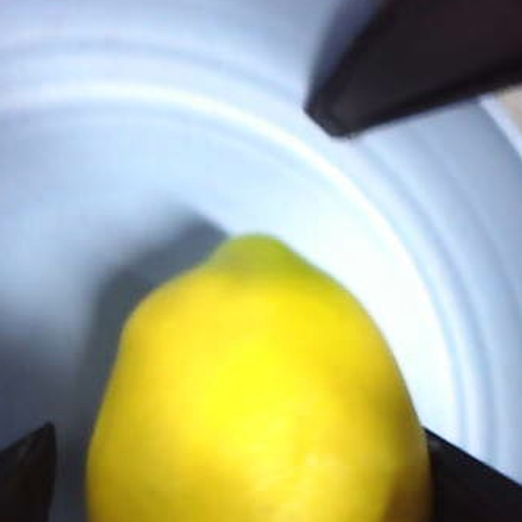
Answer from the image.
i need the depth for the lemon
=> 92 mm
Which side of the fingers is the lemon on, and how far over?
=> Right: 4 mm
